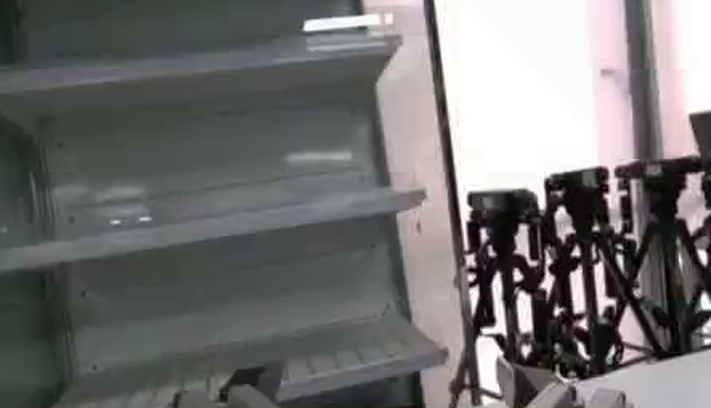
### Out of the spot at pixel (421, 26) and the spot at pixel (536, 180), which one is the farther away? Answer in JSON.
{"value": "spot at pixel (536, 180)"}

### Let me check the distance from the spot at pixel (536, 180) to the spot at pixel (2, 288). Answer in feet. A rough figure will do. Answer in JSON.
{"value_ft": 5}

### Determine whether the spot at pixel (106, 45) or the spot at pixel (2, 288) is closer to the camera. Answer in JSON.
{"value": "spot at pixel (2, 288)"}

### From the spot at pixel (273, 188), how far is the spot at pixel (421, 26) in feet? A rough figure will do. Answer in JSON.
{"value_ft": 2}

### Which is the more distant of the spot at pixel (273, 188) and the spot at pixel (498, 105)? Answer in JSON.
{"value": "spot at pixel (498, 105)"}

### What's the distance to the spot at pixel (469, 53) from the camera position in feet? A rough figure will do. Answer in JSON.
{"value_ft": 6}

### If I drew a straight line from the spot at pixel (106, 45) to the spot at pixel (498, 105), how long would it be in feet? A rough figure will do. Answer in JSON.
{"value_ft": 4}

